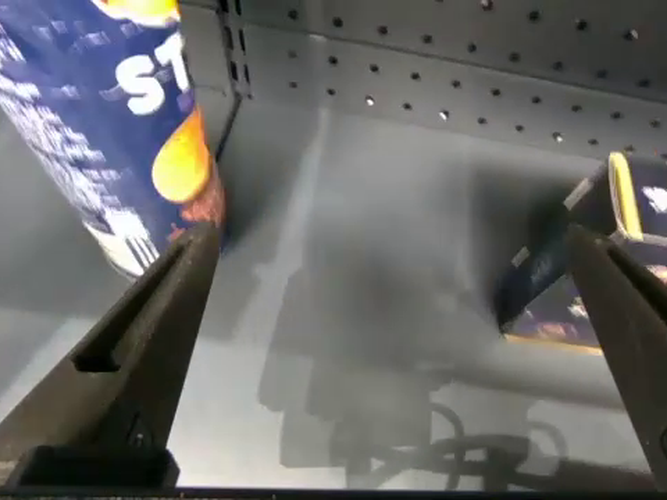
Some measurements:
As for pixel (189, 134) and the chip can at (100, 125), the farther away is pixel (189, 134).
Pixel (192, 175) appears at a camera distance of 17.8 centimetres.
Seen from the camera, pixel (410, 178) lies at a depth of 27.6 centimetres.
